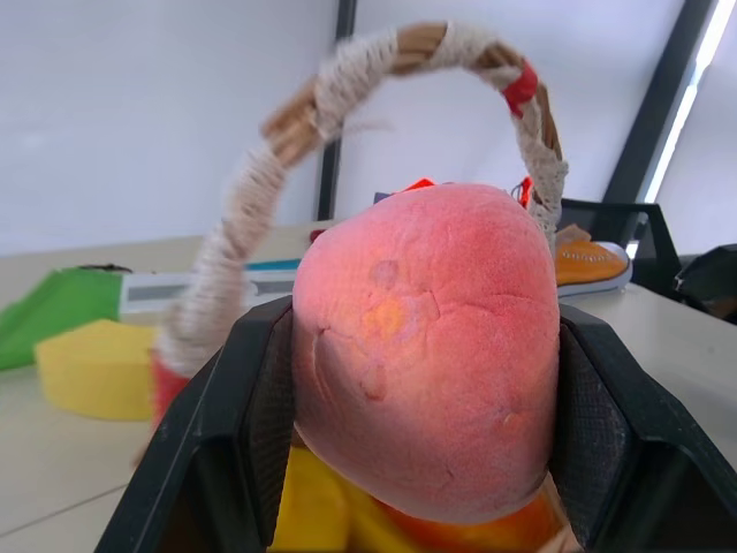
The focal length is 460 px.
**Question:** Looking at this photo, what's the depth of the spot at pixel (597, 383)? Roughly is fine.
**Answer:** 7 cm

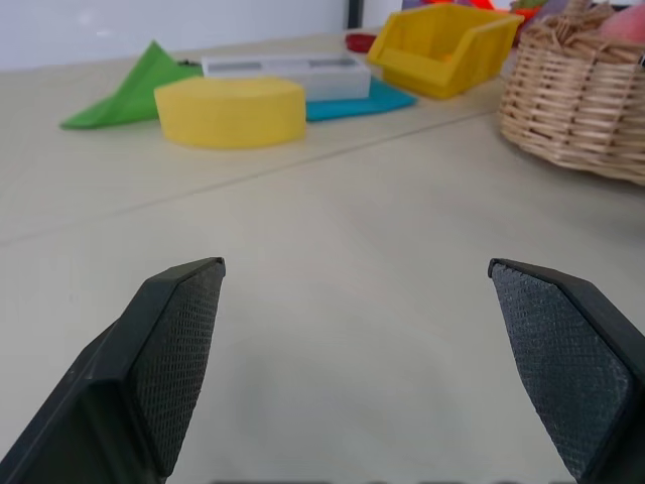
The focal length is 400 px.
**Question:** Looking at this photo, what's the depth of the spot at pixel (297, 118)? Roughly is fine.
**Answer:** 38 cm

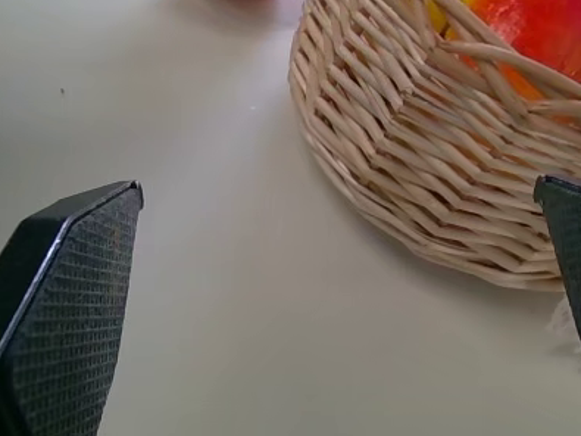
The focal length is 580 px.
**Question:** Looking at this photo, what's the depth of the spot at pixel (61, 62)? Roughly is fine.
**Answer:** 27 cm

